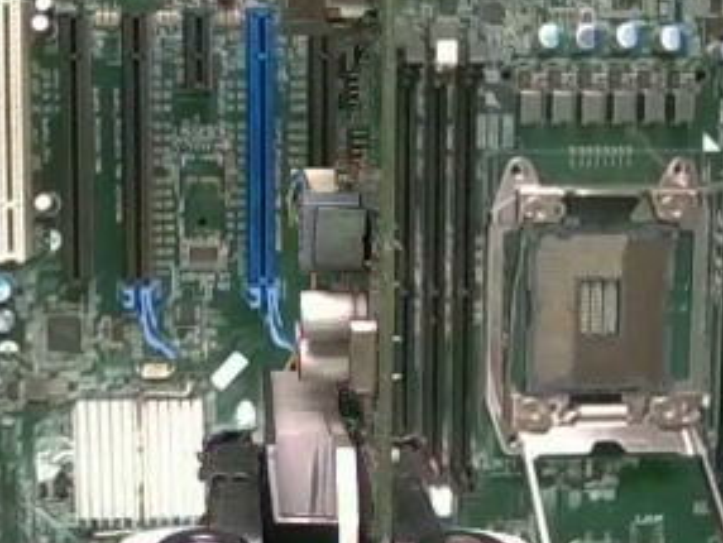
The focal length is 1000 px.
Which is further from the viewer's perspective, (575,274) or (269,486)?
(575,274)

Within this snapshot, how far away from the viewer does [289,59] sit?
0.32m

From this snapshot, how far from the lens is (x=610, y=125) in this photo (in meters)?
0.34

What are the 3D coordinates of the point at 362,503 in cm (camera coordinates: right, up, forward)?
(0.0, -2.9, 12.7)

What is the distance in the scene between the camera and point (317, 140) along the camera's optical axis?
328mm

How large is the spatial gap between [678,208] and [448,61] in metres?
0.10

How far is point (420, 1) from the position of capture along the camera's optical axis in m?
0.33

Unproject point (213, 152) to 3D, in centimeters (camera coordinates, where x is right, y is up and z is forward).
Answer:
(-5.0, 4.0, 32.8)

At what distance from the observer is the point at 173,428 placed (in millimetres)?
338

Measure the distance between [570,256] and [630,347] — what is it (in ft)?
0.13

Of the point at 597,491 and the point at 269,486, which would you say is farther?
the point at 597,491

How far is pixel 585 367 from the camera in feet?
1.16

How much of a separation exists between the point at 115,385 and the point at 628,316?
17.7cm

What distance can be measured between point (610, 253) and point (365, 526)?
242mm

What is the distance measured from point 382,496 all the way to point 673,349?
0.847 feet

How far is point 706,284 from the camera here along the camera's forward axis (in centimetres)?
35.8

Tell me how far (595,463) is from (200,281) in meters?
0.15

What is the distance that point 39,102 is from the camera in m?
0.32

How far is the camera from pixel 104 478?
0.34 metres

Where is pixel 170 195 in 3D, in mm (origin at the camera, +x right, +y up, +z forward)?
(-64, 26, 328)
